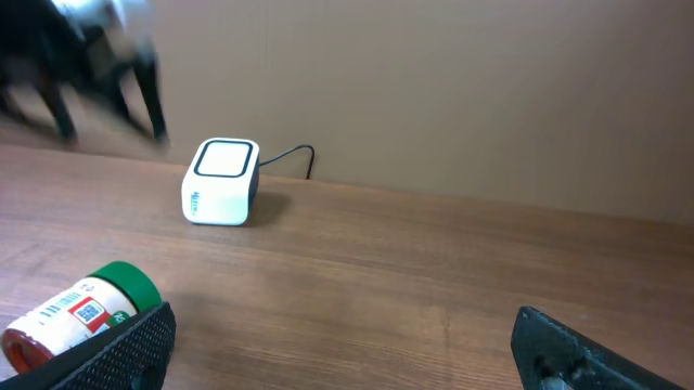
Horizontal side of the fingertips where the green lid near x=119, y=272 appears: left
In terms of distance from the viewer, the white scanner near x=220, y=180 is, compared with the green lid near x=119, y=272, farther.
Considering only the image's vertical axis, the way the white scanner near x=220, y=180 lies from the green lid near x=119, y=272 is up.
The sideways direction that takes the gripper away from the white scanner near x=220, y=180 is right.
